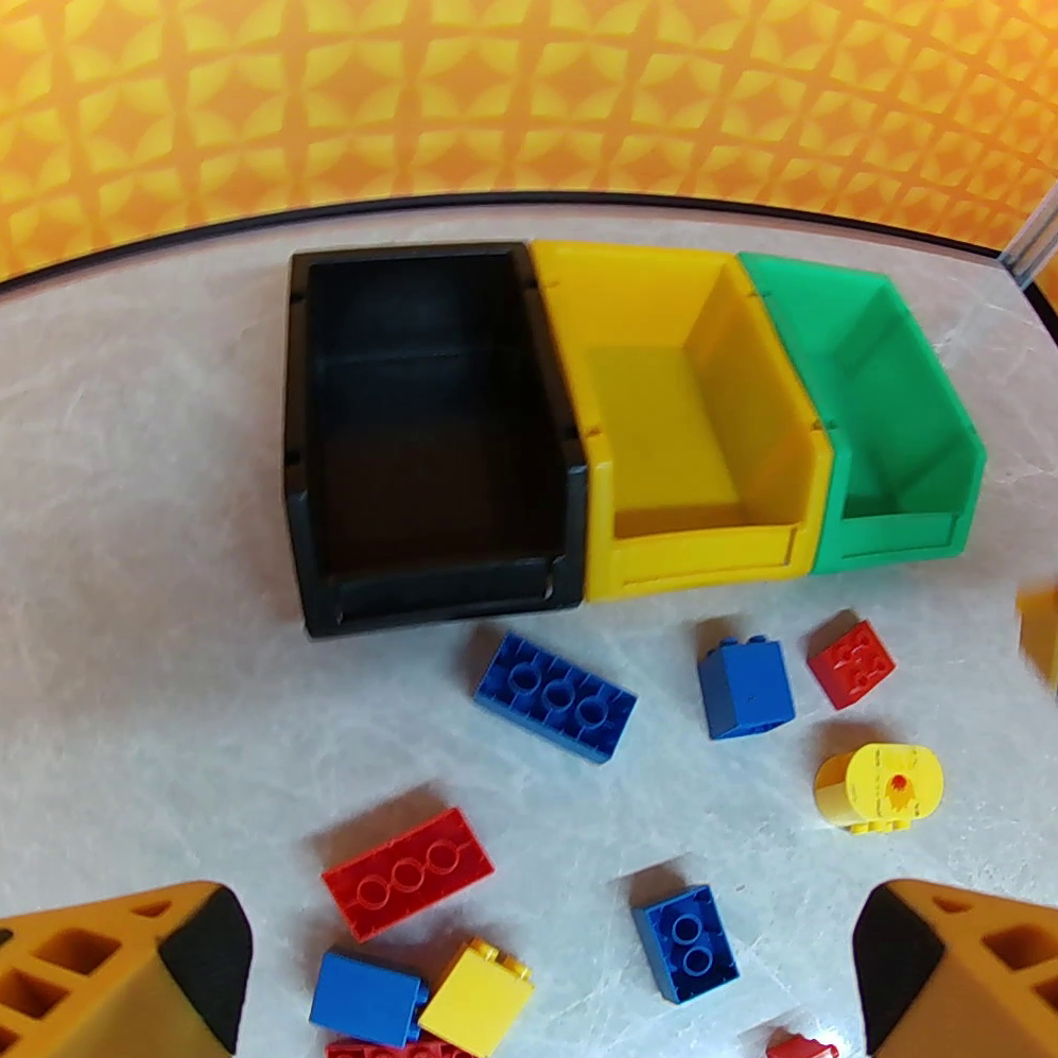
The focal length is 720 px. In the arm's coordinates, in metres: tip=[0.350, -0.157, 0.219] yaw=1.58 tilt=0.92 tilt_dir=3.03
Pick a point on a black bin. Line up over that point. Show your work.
Black bin: pixel (431, 595)
Where the gripper would land: (427, 883)
Gap right in the image ≈ -0.001 m
Gap up in the image ≈ 0.118 m
Image right, in the arm's axes = (cos(yaw), sin(yaw)) = (cos(1.58), sin(1.58)) = (-0.009, 1.000)
Image up, in the arm's axes = (-sin(yaw), cos(yaw)) = (-1.000, -0.009)
Move = gap right * image right + gap up * image up = -0.001 * (-0.009, 1.000) + 0.118 * (-1.000, -0.009) = (-0.118, -0.002) m
Target = tip + move = (0.350, -0.157) + (-0.118, -0.002) = (0.232, -0.159) m
Distance to move = sqrt((-0.118)^2 + (-0.002)^2) = 0.118 m
Lined up already (within 0.02 m)? 0.118 >= 0.02, so no
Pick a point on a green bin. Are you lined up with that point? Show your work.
Green bin: pixel (880, 532)
Where the gripper would land: (427, 883)
Gap right in the image ≈ 0.228 m
Gap up in the image ≈ 0.162 m
Image right, in the arm's axes = (cos(yaw), sin(yaw)) = (cos(1.58), sin(1.58)) = (-0.009, 1.000)
Image up, in the arm's axes = (-sin(yaw), cos(yaw)) = (-1.000, -0.009)
Move = gap right * image right + gap up * image up = 0.228 * (-0.009, 1.000) + 0.162 * (-1.000, -0.009) = (-0.164, 0.227) m
Target = tip + move = (0.350, -0.157) + (-0.164, 0.227) = (0.186, 0.070) m
Distance to move = sqrt((-0.164)^2 + 0.227^2) = 0.280 m
Lined up (within 0.02 m)? 0.280 >= 0.02, so no
